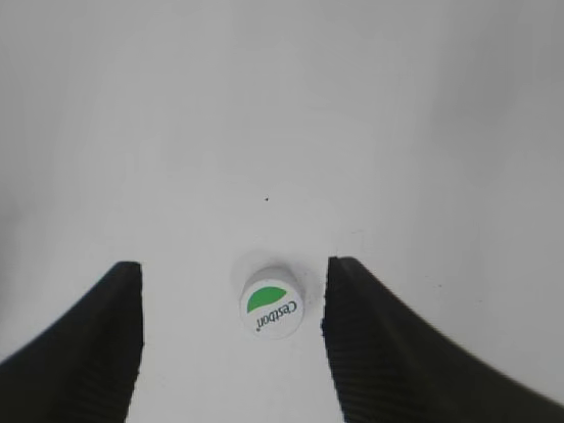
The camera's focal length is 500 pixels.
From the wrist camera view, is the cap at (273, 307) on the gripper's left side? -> No.
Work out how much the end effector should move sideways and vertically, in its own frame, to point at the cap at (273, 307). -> 20 mm to the right, 75 mm down.
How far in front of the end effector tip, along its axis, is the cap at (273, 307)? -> 93 mm.
